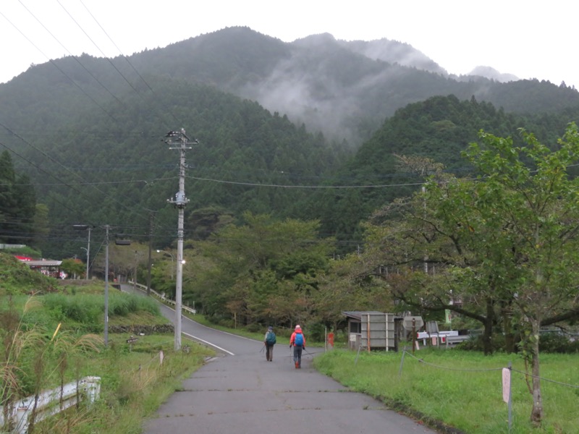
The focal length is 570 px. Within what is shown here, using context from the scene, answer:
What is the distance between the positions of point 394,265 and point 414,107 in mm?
47873

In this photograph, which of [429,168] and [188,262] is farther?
[188,262]

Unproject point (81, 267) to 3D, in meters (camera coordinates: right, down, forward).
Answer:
(-25.17, 6.08, 68.38)

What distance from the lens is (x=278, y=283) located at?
48.1 m

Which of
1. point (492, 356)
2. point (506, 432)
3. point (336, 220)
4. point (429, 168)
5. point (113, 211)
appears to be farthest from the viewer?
point (113, 211)

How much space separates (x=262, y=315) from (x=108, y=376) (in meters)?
37.4

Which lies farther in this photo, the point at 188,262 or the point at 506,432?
the point at 188,262

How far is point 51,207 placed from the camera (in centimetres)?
7725

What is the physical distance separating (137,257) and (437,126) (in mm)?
42695

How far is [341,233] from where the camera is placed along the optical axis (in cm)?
5875

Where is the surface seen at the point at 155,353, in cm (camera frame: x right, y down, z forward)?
(-607, 617, 2555)

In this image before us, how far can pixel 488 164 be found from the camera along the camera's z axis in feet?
29.0

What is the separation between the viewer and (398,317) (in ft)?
85.1

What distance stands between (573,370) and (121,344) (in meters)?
18.3

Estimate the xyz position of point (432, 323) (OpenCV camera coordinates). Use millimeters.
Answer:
(7270, 5429, 28750)

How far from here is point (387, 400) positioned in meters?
11.5

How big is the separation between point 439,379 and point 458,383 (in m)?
0.86

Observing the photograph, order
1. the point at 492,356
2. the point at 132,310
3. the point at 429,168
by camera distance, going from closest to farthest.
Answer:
the point at 492,356 → the point at 429,168 → the point at 132,310

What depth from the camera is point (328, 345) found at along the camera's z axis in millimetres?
26266

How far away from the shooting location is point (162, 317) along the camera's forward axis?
43844 millimetres

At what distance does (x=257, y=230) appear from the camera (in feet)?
174

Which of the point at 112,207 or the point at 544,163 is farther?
the point at 112,207

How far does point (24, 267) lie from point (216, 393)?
28.9m
